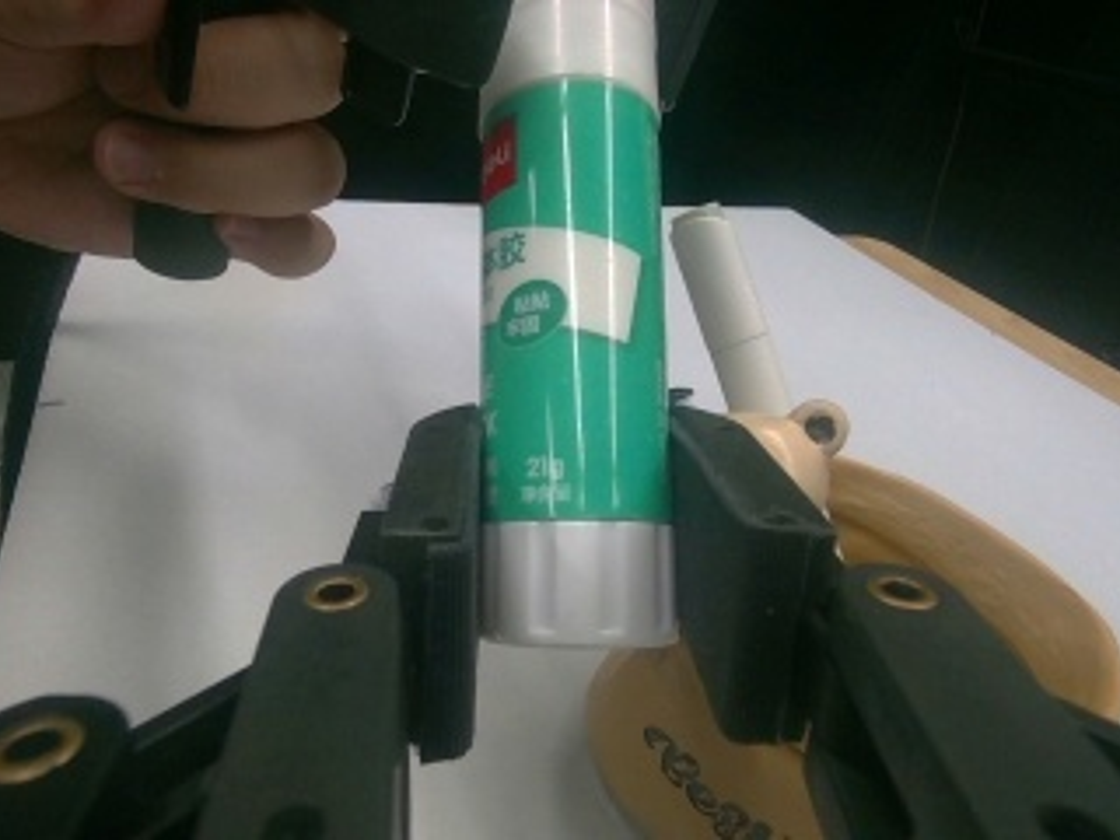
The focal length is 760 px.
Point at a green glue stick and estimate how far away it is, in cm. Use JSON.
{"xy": [579, 568], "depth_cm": 8.3}
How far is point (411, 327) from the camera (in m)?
0.355
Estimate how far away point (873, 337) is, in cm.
42.0
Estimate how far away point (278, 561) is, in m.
0.226
